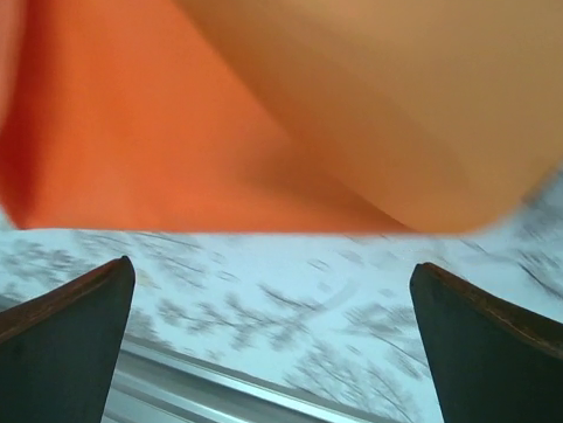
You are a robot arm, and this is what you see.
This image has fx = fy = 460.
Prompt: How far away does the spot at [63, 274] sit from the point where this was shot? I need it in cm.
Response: Depth: 31.2cm.

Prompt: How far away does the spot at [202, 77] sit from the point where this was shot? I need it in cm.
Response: Depth: 21.4cm.

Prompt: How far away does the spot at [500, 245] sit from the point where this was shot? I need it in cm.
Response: Depth: 17.6cm.

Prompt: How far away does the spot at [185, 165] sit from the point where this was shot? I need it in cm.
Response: Depth: 22.9cm.

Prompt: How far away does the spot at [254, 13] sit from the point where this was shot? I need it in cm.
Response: Depth: 19.6cm.

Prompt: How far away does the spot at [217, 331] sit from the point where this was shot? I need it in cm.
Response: Depth: 25.8cm.

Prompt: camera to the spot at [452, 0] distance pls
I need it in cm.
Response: Roughly 16.0cm from the viewpoint.

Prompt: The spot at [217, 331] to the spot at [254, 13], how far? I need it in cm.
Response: roughly 16.6cm

